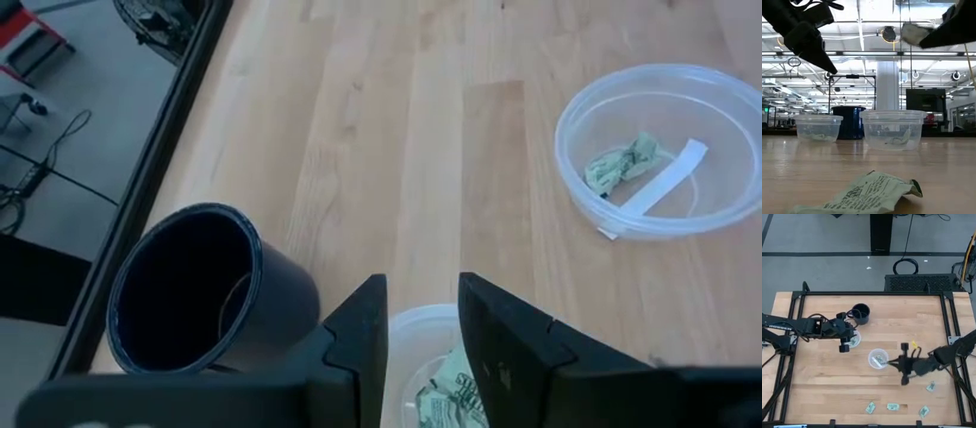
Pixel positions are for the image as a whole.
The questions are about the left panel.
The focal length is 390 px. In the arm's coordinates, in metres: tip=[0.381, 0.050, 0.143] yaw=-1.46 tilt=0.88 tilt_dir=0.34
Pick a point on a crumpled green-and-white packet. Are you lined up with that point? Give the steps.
Crumpled green-and-white packet: pixel (629, 159)
Where the gripper would land if it went straight down: (466, 362)
Offset right in the picture ≈ 0.119 m
Offset up in the picture ≈ 0.118 m
Picture right, in the arm's axes = (cos(yaw), sin(yaw)) = (cos(-1.46), sin(-1.46)) = (0.111, -0.994)
Picture up, in the arm's axes = (-sin(yaw), cos(yaw)) = (0.994, 0.111)
Move = offset right × picture right + offset up × picture up = 0.119 × (0.111, -0.994) + 0.118 × (0.994, 0.111) = (0.131, -0.105) m
Goal = tip + move = (0.381, 0.050) + (0.131, -0.105) = (0.512, -0.055) m
Distance to move = √(0.131² + (-0.105)²) = 0.168 m
Lined up (within 0.02 m)? 0.168 ≥ 0.02, so no
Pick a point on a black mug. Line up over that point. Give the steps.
Black mug: pixel (195, 292)
Where the gripper would land if it went straight down: (466, 362)
Offset right in the picture ≈ -0.182 m
Offset up in the picture ≈ 0.050 m
Picture right, in the arm's axes = (cos(yaw), sin(yaw)) = (cos(-1.46), sin(-1.46)) = (0.111, -0.994)
Picture up, in the arm's axes = (-sin(yaw), cos(yaw)) = (0.994, 0.111)
Move = offset right × picture right + offset up × picture up = -0.182 × (0.111, -0.994) + 0.050 × (0.994, 0.111) = (0.029, 0.186) m
Goal = tip + move = (0.381, 0.050) + (0.029, 0.186) = (0.410, 0.236) m
Distance to move = √(0.029² + 0.186²) = 0.188 m
Lined up to begin with (within 0.02 m)? 0.188 ≥ 0.02, so no
